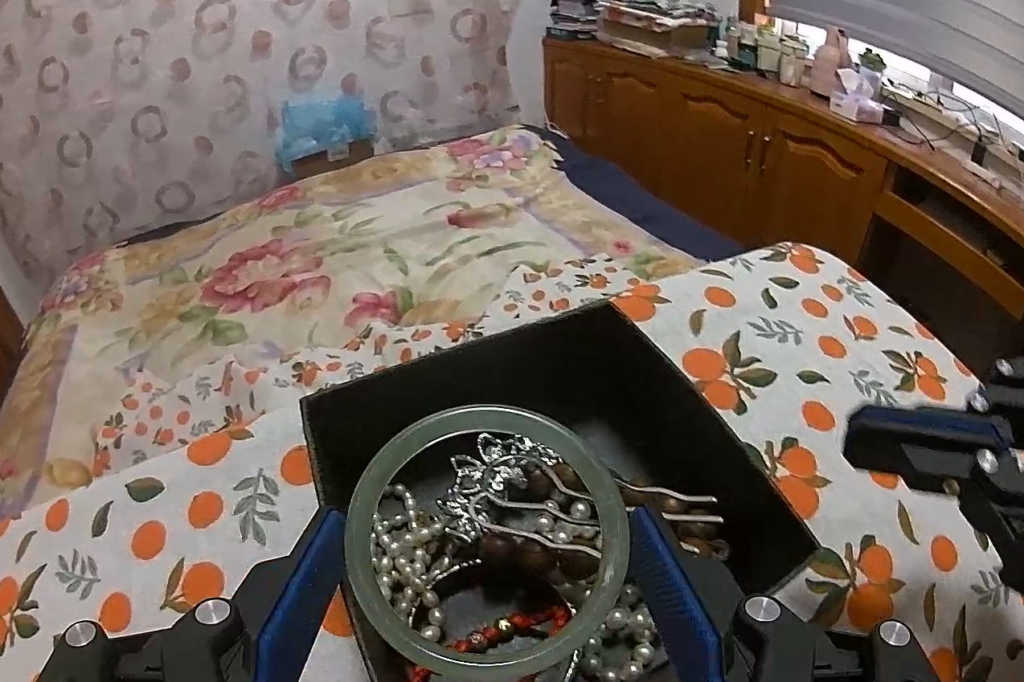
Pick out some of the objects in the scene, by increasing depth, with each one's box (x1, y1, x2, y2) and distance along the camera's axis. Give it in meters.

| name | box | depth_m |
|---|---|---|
| pearl necklace | [371, 484, 453, 641] | 0.175 |
| tissue box | [830, 92, 884, 125] | 0.843 |
| pink bottle | [809, 27, 853, 99] | 0.915 |
| blue plastic bag | [275, 94, 376, 172] | 1.577 |

